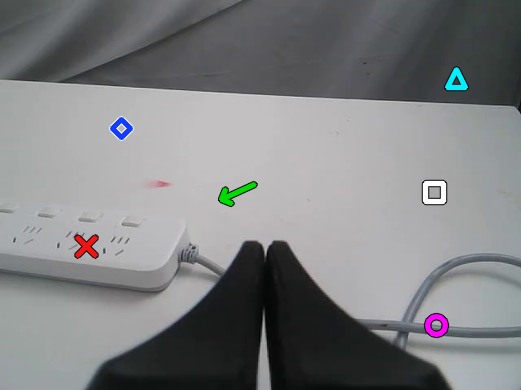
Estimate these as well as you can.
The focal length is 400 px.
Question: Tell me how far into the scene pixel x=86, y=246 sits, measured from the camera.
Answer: 0.343 m.

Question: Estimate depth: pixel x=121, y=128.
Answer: 0.591 m.

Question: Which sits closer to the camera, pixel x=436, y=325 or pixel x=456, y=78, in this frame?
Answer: Pixel x=436, y=325.

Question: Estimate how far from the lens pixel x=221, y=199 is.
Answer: 0.446 m.

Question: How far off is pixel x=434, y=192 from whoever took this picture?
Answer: 0.455 m.

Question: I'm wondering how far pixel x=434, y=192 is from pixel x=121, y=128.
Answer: 0.432 m.

